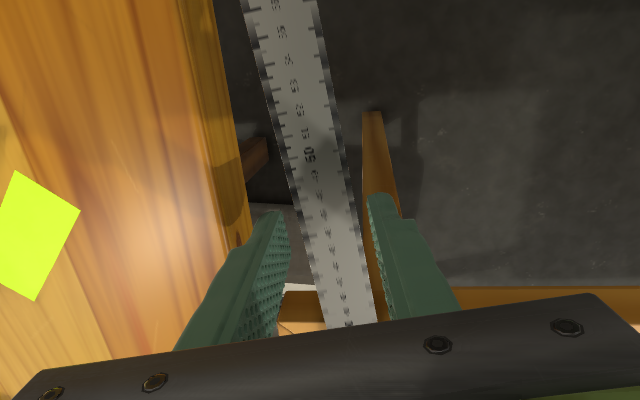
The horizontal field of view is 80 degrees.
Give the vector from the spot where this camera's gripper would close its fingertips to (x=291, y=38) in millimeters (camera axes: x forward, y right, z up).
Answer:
(-37, -15, 75)

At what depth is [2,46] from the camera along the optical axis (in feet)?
0.516

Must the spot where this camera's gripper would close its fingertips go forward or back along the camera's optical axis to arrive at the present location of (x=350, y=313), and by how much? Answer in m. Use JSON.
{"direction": "forward", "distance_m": 0.022}

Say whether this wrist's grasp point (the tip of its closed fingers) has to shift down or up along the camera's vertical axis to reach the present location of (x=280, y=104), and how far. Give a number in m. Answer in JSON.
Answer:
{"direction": "up", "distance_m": 0.052}

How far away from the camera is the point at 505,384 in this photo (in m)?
0.055

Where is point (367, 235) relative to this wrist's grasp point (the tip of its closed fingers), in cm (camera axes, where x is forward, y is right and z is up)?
(22.0, 4.6, -2.5)

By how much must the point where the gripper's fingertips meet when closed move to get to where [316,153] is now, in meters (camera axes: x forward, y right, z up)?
(-0.017, -0.005, 0.033)

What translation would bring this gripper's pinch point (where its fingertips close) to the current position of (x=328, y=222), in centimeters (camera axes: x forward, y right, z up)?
(-0.2, 0.0, 0.1)

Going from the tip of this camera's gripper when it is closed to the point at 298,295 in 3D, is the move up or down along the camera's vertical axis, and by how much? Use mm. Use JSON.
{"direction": "down", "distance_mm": 49}

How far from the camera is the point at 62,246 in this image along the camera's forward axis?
19.9cm

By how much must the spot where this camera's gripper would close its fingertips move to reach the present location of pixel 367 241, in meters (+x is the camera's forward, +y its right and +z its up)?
(0.209, 0.045, -0.030)

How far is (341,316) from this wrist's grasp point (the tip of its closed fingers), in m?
0.056

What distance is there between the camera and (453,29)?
2.722 ft

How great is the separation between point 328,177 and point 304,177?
11 mm

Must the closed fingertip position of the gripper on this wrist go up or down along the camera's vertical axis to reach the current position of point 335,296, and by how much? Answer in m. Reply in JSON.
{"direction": "down", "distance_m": 0.038}

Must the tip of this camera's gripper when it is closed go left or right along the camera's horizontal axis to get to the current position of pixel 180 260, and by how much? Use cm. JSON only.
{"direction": "left", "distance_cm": 7.5}

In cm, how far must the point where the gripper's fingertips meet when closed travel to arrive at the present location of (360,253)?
2.2

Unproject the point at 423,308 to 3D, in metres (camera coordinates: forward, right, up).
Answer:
(0.091, 0.024, -0.026)

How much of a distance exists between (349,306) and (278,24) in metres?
0.140
